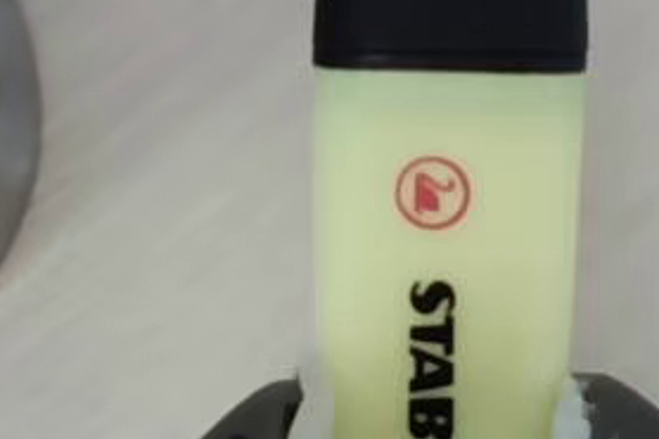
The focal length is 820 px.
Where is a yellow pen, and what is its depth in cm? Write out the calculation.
Position in the image: (446, 193)
Opposite edges: (318, 252), (574, 252)
Size in pixels = 574 - 318 = 256 px
True size ≈ 3.6 cm
Depth = focal length × true size / size in pixels = 820 × 3.6 / 256 = 11.5 cm
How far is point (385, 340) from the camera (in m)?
0.117
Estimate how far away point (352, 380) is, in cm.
11.9
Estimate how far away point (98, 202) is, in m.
0.160
